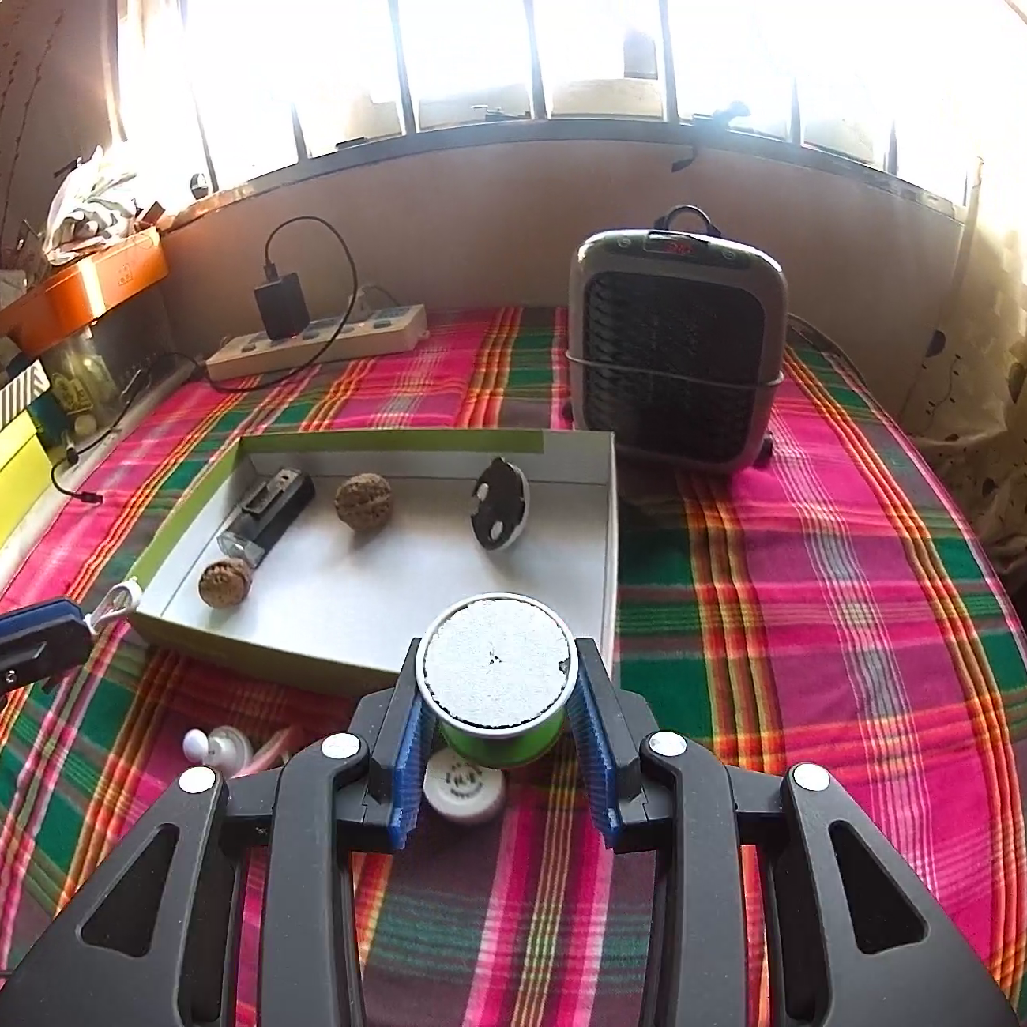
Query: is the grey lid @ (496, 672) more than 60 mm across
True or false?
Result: False
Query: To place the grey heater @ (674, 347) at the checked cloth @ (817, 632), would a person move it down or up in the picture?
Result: down
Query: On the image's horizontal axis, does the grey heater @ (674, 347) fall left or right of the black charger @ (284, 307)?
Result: right
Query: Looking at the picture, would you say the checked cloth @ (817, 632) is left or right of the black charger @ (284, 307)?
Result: right
